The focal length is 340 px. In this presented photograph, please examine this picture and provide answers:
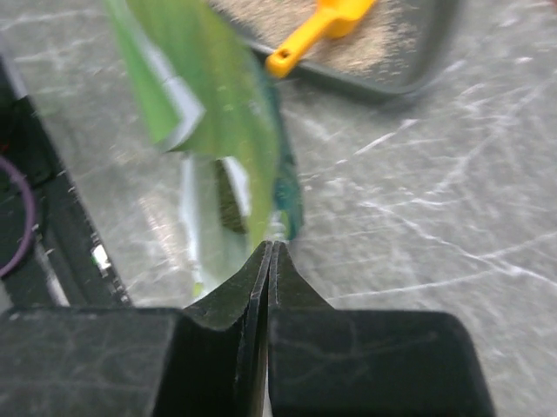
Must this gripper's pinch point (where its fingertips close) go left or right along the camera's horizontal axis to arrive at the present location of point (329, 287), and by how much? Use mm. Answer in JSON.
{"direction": "right", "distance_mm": 59}

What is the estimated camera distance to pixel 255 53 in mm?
408

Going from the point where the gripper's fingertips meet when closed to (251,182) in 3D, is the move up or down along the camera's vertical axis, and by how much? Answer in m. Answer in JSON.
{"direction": "up", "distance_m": 0.034}

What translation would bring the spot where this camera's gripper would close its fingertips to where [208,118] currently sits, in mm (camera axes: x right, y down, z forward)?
(-36, -66, 37)

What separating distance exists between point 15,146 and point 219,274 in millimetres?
363

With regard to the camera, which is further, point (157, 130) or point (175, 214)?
point (175, 214)

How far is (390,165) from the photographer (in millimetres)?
443

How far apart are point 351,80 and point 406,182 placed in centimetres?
14.8

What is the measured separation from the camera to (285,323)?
0.109 ft

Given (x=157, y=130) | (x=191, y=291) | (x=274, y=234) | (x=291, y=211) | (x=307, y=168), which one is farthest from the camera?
(x=307, y=168)

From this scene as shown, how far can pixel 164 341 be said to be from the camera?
3.2 cm

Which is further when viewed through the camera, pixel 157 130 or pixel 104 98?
pixel 104 98

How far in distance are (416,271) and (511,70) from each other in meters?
0.313

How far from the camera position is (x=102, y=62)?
17.71 inches

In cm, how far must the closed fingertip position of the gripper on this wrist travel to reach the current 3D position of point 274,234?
11.3

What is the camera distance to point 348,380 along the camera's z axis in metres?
0.030

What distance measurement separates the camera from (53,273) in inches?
15.88

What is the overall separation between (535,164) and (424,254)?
19.9 cm

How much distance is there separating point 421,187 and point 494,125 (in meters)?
0.137

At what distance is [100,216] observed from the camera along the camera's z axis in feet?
1.375

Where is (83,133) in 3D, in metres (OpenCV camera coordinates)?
(-0.258, -0.094, 0.434)

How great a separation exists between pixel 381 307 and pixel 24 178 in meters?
0.465

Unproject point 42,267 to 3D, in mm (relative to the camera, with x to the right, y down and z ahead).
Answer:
(-289, 72, 403)

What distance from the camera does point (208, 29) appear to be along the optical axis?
21.1cm

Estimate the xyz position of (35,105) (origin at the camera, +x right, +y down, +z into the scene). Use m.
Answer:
(-0.323, -0.131, 0.438)

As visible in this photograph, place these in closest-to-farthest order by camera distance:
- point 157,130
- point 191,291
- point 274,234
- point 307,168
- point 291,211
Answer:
point 157,130
point 274,234
point 291,211
point 191,291
point 307,168
